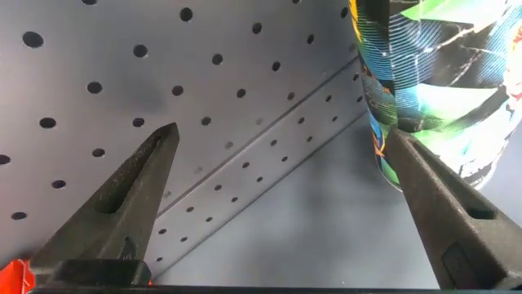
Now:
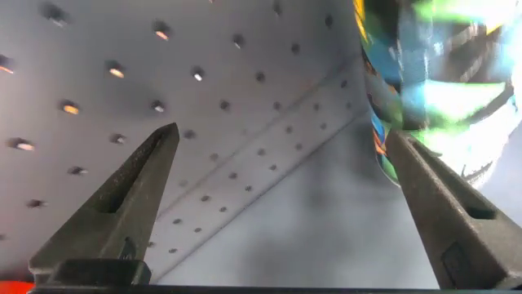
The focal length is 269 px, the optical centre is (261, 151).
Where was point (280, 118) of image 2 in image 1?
[292, 110]
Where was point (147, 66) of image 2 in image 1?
[166, 53]
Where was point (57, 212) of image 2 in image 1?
[73, 197]
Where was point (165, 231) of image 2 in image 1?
[175, 221]
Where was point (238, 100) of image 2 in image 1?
[252, 91]
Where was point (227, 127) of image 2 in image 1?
[241, 118]
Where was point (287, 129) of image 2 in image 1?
[298, 122]
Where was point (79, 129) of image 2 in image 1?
[98, 114]
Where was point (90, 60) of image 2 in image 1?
[113, 44]
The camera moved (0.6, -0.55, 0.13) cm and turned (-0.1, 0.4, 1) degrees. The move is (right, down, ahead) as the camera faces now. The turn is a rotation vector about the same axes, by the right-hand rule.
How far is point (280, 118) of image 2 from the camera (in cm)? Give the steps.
Match in image 1: (292, 110)
Lens distortion: small
With the camera's turn undone = (292, 110) rotated by (0.1, -0.4, -1) degrees = (289, 109)
Parallax in x = 289 - 280 = 9 px, too small to triangulate
Depth: about 17.0 cm
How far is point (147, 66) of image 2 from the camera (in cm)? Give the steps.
Match in image 1: (166, 53)
Lens distortion: small
With the camera's turn undone = (166, 53) rotated by (0.1, -0.4, -1) degrees = (162, 54)
Parallax in x = 162 - 147 = 15 px
Pixels from centre = 162 - 261 = -99 px
Depth = (focal length * move right - pixels from centre * move ahead) / parallax = (269 * 0.6 - (-99) * 0.13) / 15 = (161.4 - (-12.87)) / 15 = 174.27 / 15 = 11.6 cm
